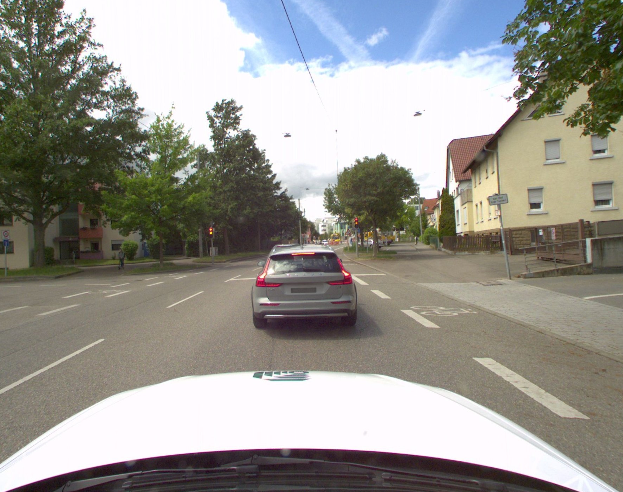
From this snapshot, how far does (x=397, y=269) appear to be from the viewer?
17.4 m

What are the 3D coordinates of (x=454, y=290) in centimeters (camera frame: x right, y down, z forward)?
(406, 128, 1043)

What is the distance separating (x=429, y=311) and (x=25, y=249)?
3815 centimetres

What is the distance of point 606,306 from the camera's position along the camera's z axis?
7897mm

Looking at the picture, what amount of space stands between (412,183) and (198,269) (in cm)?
1621

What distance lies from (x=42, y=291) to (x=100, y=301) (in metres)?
5.56

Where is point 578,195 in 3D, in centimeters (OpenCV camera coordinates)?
(1614, -309, 2280)

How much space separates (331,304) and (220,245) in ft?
142

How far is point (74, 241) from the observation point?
37012 mm

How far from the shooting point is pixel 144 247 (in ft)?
136

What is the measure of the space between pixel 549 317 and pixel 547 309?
0.89m

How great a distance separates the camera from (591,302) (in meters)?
8.32

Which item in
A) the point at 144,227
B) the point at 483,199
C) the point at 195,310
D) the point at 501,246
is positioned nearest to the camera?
the point at 195,310

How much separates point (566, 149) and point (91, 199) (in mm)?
35670

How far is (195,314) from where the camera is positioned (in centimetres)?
766

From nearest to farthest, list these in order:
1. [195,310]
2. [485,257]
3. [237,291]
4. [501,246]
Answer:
1. [195,310]
2. [237,291]
3. [485,257]
4. [501,246]

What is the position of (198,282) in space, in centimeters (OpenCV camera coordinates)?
(-519, 165, 1502)

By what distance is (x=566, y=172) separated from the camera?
75.1 feet

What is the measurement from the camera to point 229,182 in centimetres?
4019

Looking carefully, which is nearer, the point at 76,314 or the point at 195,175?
the point at 76,314

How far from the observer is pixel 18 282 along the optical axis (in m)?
19.2

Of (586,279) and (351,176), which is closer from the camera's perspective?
(586,279)
